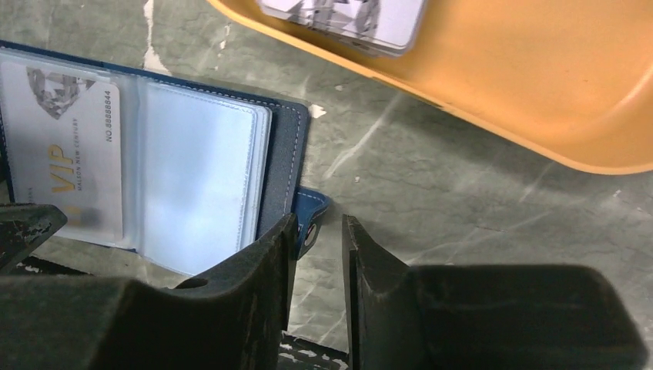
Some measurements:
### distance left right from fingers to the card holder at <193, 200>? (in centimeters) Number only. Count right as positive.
-6.5

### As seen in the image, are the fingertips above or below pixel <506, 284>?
above

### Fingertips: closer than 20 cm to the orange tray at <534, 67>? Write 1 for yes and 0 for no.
1

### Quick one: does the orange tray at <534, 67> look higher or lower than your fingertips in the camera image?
higher

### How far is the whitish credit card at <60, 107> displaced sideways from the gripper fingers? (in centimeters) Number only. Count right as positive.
-12.5

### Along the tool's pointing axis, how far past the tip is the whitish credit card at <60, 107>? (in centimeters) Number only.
4.8

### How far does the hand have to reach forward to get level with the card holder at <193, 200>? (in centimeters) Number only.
2.1

